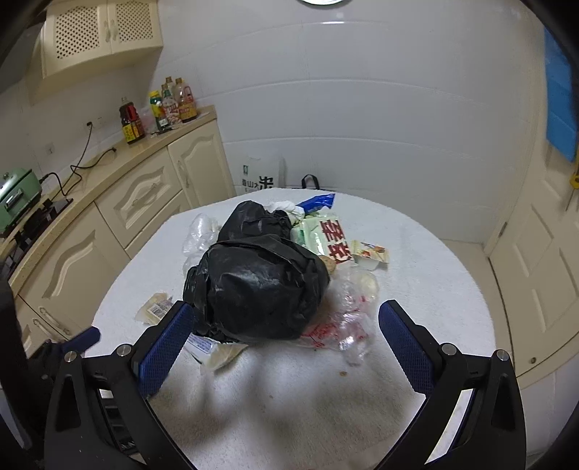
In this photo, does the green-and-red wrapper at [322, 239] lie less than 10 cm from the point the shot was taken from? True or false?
false
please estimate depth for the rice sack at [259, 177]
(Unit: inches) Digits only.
44.0
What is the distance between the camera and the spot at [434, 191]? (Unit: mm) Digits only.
991
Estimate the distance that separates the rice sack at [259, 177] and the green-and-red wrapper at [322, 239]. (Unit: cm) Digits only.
92.6
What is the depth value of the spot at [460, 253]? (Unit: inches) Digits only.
41.9
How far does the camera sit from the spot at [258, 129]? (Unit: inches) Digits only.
41.3
